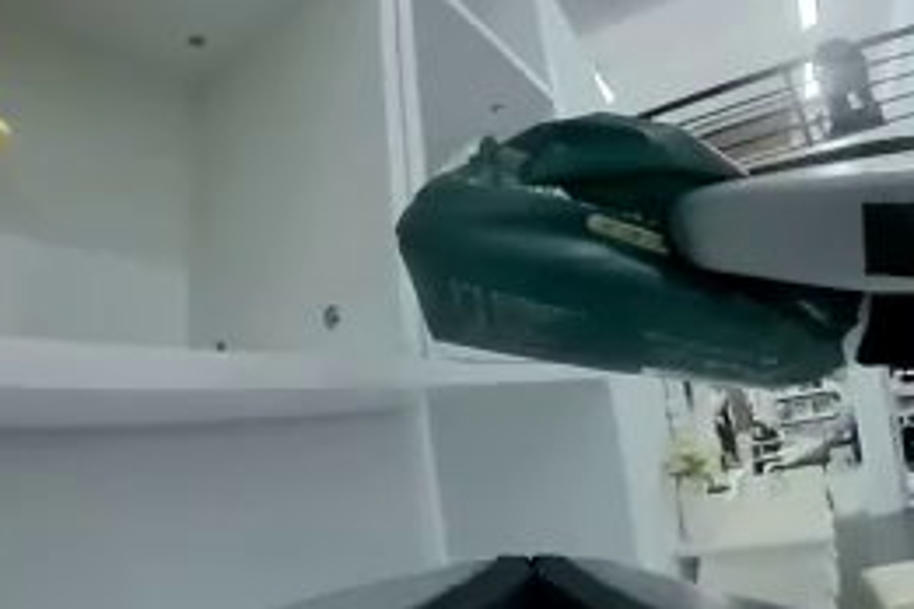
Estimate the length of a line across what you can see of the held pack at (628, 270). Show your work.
Real size ≈ 8.7 cm
Edges: (611, 372), (653, 124)
Apparent size = √((653 - 611)² + (372 - 124)²) = 252 px
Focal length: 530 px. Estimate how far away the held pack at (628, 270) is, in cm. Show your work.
Distance from the camera = focal length × real size / apparent size = 530 × 8.7 / 252 = 18.3 cm
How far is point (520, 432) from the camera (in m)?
0.581
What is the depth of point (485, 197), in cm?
17.5
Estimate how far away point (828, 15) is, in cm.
390.3
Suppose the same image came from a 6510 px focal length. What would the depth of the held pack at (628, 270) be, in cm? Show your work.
Distance from the camera = focal length × real size / apparent size = 6510 × 8.7 / 252 = 224.7 cm
